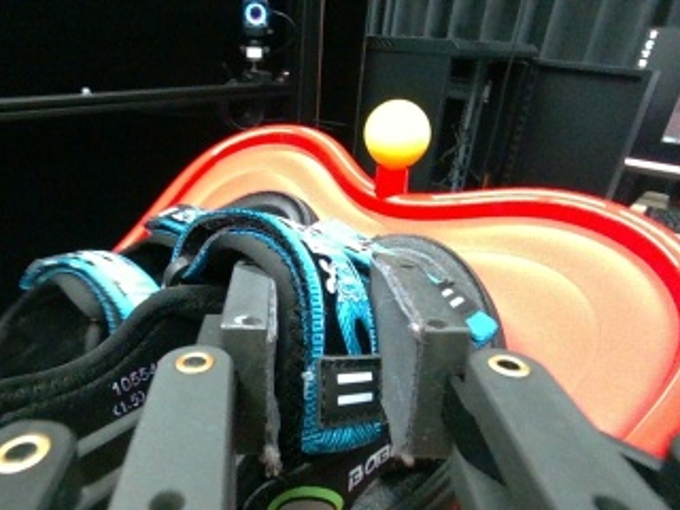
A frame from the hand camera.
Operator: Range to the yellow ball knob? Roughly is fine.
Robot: The depth is 23 centimeters.
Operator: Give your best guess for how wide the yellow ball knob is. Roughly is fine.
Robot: Probably around 3 centimeters.
